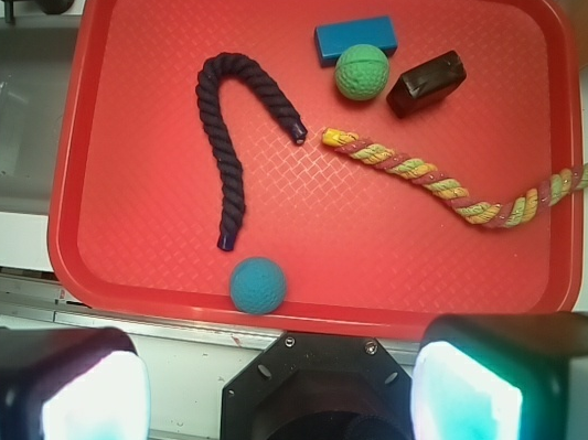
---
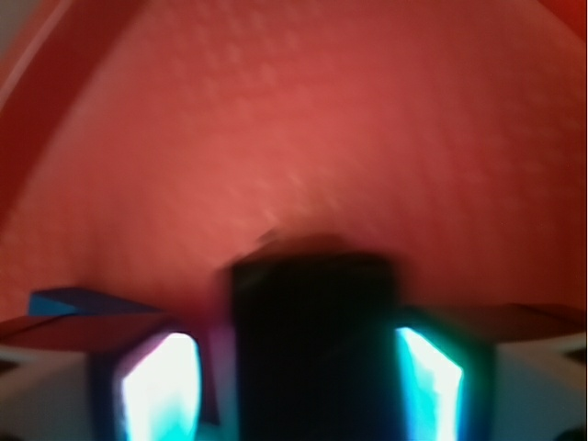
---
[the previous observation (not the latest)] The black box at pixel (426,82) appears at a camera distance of 0.24 meters.
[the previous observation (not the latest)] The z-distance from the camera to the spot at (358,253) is 0.27 meters.
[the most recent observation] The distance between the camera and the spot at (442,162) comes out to 0.08 meters.
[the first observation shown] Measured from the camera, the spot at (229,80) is 0.28 meters away.
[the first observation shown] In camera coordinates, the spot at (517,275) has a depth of 0.27 meters.
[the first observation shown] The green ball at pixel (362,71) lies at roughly 0.25 meters from the camera.
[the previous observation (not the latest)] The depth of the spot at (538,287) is 0.27 meters.
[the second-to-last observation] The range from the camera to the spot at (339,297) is 0.26 meters.
